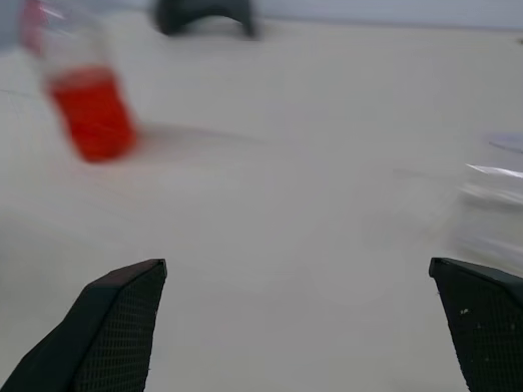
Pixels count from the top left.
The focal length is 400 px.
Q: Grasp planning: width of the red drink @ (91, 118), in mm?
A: I'd say 52 millimetres.
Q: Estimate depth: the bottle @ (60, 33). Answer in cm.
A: It's about 29.9 centimetres away.
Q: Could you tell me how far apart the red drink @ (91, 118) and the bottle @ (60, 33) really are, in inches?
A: Around 2.6 inches.
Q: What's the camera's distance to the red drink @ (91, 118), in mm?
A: It's 335 millimetres away.
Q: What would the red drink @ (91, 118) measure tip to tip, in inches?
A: 3.1 inches, roughly.
